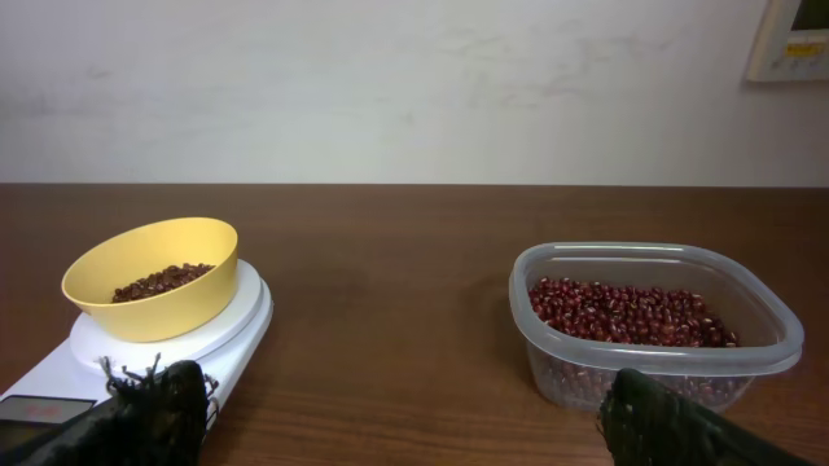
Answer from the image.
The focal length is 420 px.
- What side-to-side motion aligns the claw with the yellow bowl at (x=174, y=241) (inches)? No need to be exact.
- Left: 8 inches.
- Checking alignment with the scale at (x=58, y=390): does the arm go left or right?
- Left.
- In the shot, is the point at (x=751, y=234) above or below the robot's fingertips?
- Above.
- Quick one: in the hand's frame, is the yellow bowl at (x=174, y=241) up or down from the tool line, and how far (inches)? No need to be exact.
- Down: 4 inches.
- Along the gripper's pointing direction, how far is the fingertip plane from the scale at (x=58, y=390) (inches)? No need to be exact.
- 6 inches.
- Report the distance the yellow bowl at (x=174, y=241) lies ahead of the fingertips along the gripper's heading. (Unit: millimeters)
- 259 millimeters.
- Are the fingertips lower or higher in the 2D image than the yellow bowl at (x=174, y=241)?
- Lower.
